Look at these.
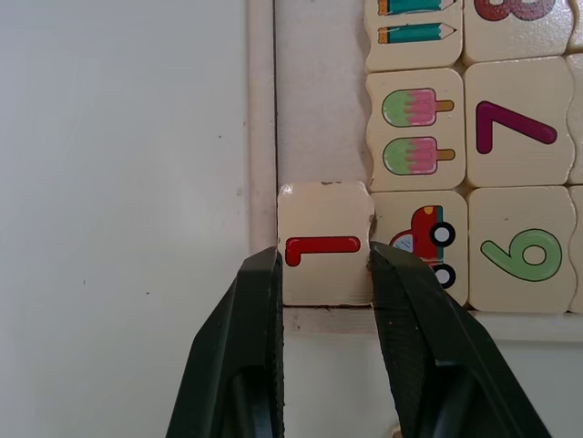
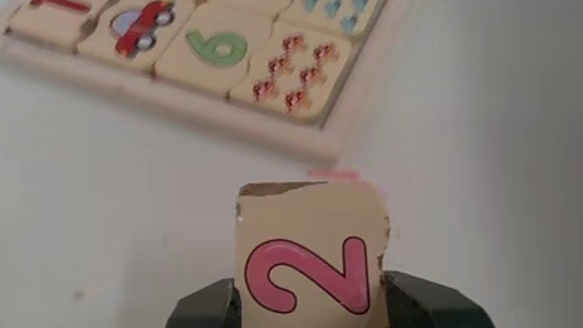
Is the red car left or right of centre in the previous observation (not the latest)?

right

